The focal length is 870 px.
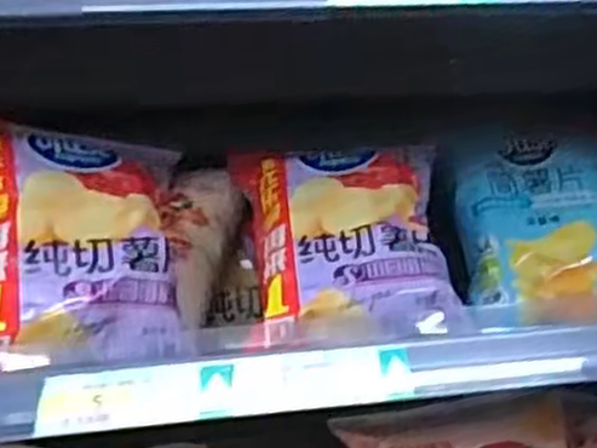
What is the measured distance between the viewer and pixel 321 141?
85.1 cm

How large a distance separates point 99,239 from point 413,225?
0.212 metres

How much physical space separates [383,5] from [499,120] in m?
0.336

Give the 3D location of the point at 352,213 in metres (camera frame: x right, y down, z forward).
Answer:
(0.039, -0.007, 0.615)

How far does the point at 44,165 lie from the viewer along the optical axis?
23.73 inches

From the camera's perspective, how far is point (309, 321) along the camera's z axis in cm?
56.6

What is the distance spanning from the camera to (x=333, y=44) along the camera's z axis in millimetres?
818

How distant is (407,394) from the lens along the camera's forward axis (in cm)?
46.1

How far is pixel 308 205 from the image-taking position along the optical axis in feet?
2.065

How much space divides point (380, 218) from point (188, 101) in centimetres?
28.8

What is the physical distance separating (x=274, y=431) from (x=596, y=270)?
1.218 ft

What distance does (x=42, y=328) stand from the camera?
0.546 meters

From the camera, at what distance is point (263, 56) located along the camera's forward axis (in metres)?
0.820

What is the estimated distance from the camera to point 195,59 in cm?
81.1

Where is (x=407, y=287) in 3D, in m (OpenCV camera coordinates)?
(0.072, 0.042, 0.574)

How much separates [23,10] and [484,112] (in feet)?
1.422

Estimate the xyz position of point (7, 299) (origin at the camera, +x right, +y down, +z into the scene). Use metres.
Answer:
(-0.170, 0.045, 0.546)
